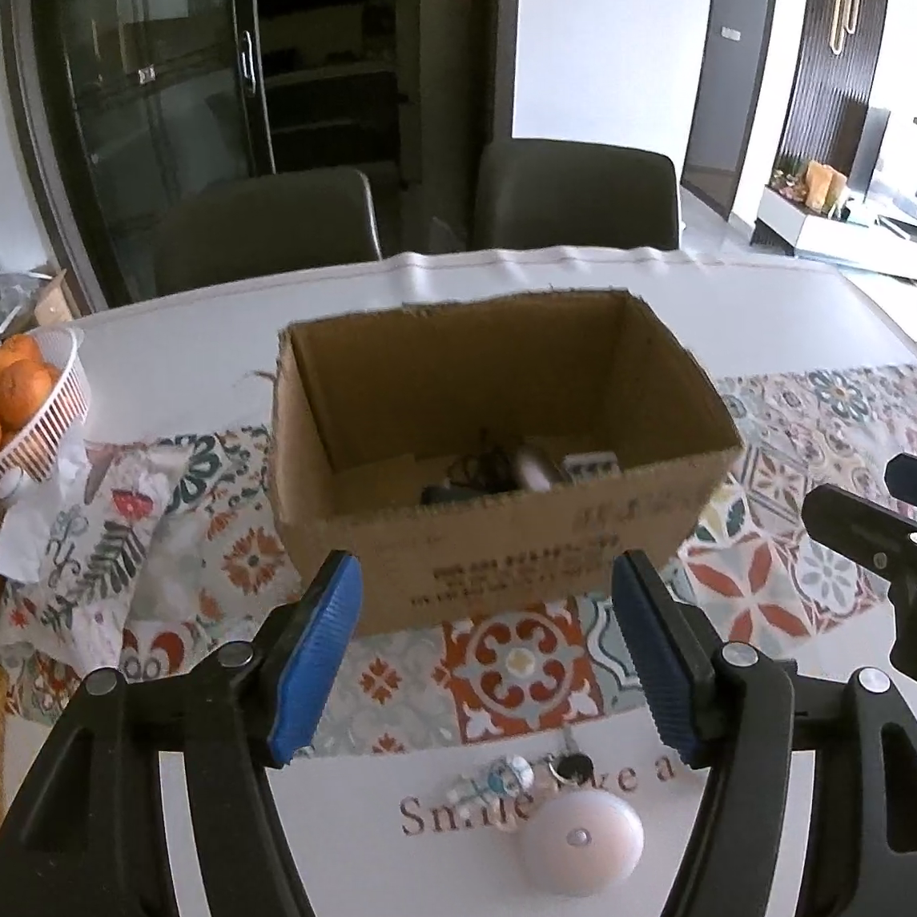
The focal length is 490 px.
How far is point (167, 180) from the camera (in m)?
1.200
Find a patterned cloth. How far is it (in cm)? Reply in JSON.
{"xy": [520, 672], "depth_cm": 29.3}
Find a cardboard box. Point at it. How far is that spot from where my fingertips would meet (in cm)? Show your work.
Where the fingertips would meet: pixel (485, 562), depth: about 13.1 cm
Cardboard box: pixel (378, 397), depth: about 33.8 cm
Ahead = object depth - fingertip depth = 33.8 - 13.1 = 20.7 cm
Right of the fingertips: about -7.5 cm
Down from the fingertips: about -6.0 cm
Total distance = sqrt(ahead^2 + right^2 + down^2) = sqrt(20.7^2 + (-7.5)^2 + (-6.0)^2) = 22.8 cm
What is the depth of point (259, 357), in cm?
49.7
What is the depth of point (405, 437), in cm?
37.4
